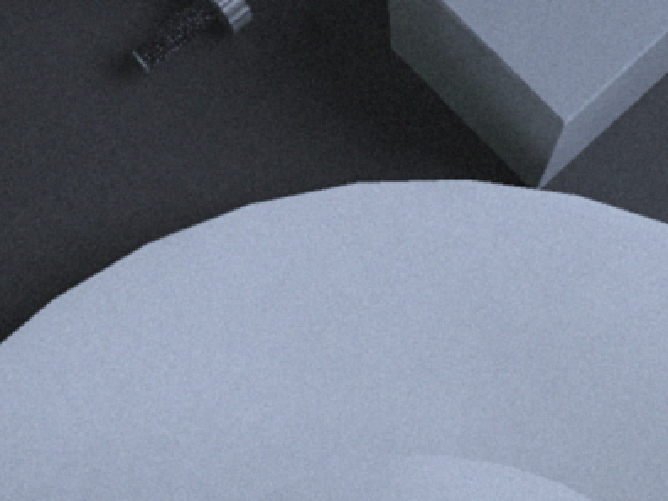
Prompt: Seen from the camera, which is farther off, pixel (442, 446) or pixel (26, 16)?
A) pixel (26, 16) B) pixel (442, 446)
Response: A) pixel (26, 16)

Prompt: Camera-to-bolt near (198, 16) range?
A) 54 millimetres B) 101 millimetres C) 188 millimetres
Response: C) 188 millimetres

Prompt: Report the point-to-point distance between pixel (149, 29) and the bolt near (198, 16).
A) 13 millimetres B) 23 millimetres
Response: A) 13 millimetres

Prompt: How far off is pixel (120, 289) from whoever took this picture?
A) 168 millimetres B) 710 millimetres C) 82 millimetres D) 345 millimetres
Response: A) 168 millimetres

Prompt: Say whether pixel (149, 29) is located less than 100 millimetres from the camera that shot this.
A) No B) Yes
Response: A) No

